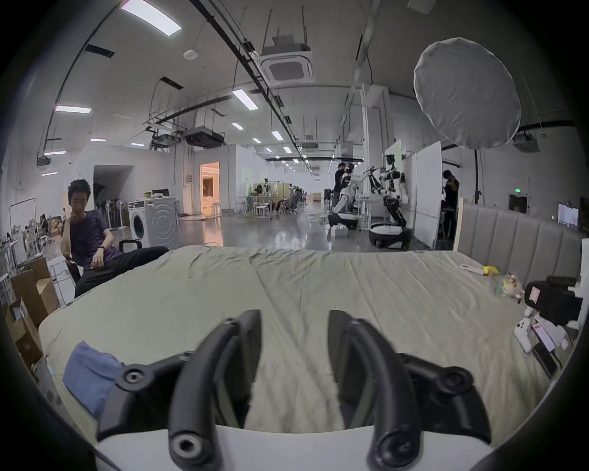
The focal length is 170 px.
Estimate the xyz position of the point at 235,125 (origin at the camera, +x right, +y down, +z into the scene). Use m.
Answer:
(-2.561, -4.753, 6.269)

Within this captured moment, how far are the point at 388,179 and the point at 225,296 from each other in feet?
9.185

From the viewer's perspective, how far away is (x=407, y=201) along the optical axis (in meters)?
3.194

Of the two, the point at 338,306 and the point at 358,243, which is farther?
the point at 358,243

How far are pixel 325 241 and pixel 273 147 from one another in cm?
606.3

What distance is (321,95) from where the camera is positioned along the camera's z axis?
5158 millimetres

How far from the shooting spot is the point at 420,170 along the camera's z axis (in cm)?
263.3

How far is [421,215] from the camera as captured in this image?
271.7 cm

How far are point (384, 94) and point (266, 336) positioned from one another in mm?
7673

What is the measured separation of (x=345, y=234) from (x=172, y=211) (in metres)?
3.111

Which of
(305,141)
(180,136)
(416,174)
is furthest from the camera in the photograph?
(305,141)

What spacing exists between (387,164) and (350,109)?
4945 millimetres

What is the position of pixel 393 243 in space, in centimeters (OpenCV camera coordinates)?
(153.5, 11.8, 245.7)

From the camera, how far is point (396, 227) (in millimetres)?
2478

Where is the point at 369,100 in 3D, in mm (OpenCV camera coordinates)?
(1960, -3595, 3413)

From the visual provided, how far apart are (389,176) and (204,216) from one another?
240.49 inches

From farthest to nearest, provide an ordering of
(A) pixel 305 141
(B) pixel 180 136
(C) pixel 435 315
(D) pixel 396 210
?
(A) pixel 305 141
(B) pixel 180 136
(D) pixel 396 210
(C) pixel 435 315

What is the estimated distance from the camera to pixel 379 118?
478.4 centimetres

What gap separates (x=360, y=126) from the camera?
19.241 ft

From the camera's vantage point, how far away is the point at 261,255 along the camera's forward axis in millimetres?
931

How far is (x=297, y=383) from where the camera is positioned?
0.249 m

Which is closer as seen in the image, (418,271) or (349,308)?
(349,308)

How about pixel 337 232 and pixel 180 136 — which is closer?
pixel 337 232
